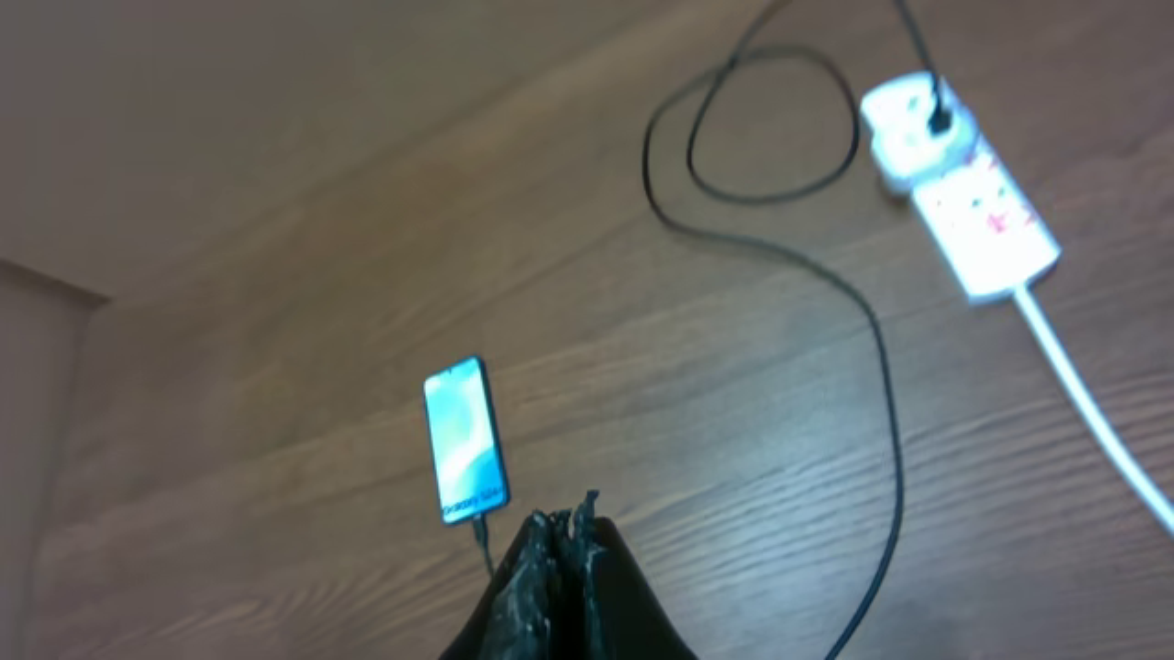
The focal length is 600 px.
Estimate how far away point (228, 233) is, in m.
0.913
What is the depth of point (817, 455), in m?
0.465
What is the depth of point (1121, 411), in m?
0.394
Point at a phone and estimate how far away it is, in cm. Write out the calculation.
Location: (463, 424)
Edge pixels: (450, 367), (477, 514)
Span in pixels = √((477 - 450)² + (514 - 367)²) = 149 px
Physical span ≈ 15.6 cm
Distance from the camera = focal length × physical span / span in pixels = 600 × 15.6 / 149 = 62.8 cm
